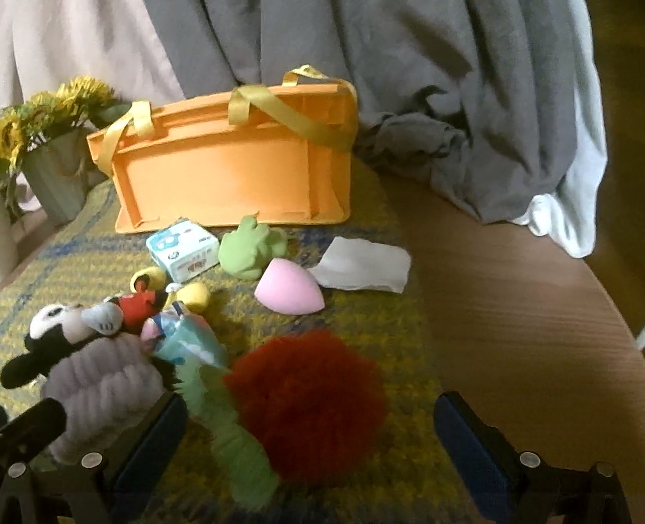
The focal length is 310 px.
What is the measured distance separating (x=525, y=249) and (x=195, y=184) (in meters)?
0.379

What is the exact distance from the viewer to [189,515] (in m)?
0.104

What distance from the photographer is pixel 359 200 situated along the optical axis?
14.97 inches

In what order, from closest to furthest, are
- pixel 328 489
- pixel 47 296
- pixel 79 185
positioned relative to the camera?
pixel 328 489, pixel 47 296, pixel 79 185

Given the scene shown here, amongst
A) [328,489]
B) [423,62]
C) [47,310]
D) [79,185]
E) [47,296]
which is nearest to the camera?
[328,489]

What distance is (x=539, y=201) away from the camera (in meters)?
0.327

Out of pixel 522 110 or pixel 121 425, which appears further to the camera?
pixel 522 110

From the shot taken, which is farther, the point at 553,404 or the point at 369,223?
the point at 369,223

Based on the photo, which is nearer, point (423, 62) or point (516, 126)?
point (516, 126)

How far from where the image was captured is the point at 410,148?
1.439 ft

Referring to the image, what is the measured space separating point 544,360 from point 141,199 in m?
0.433

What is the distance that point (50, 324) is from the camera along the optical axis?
140 millimetres

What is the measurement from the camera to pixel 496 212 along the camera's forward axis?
0.345 metres

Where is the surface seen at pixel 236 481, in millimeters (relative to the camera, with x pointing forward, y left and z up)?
(84, 30, -74)

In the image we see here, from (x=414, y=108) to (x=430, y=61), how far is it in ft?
0.307

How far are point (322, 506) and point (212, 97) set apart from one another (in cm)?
48.9

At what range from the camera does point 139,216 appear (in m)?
0.330

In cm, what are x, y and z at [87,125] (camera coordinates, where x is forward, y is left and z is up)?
(43.9, 45.2, 29.2)

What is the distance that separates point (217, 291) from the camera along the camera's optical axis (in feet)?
0.804

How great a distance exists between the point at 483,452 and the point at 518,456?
11mm

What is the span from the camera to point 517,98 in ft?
0.847

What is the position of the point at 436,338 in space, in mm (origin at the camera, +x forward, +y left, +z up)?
(206, -82, -53)

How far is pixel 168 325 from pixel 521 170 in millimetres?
385
